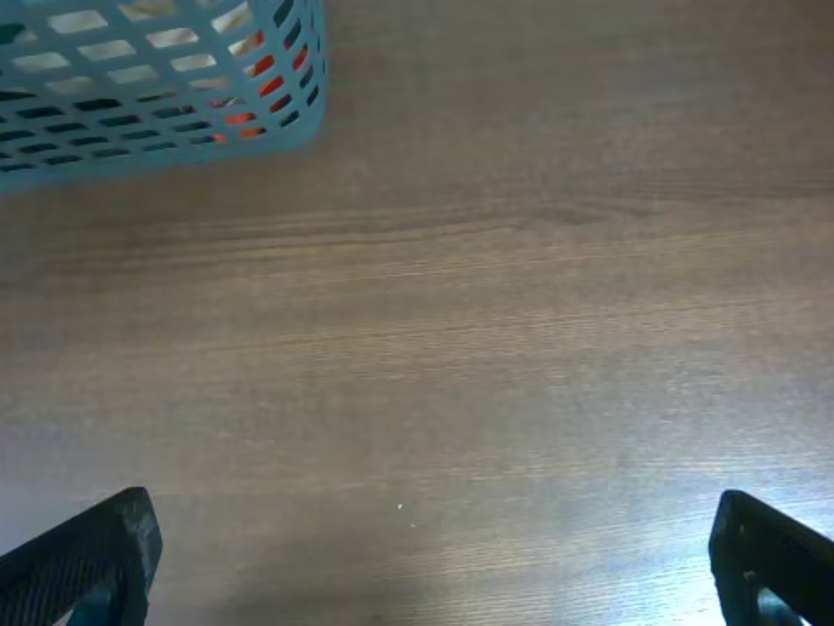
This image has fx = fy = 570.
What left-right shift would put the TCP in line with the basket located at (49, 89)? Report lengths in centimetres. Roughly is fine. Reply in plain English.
The sideways correction needed to align the end effector with the basket is 22 cm to the left.
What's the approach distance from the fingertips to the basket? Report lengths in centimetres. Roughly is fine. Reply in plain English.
Along the tool axis, the basket sits beyond the tool tip by 27 cm.
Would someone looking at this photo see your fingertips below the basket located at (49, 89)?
Yes.
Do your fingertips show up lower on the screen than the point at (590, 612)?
No.
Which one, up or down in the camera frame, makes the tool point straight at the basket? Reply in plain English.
In this camera frame, the fingers aim at the basket once they move up.
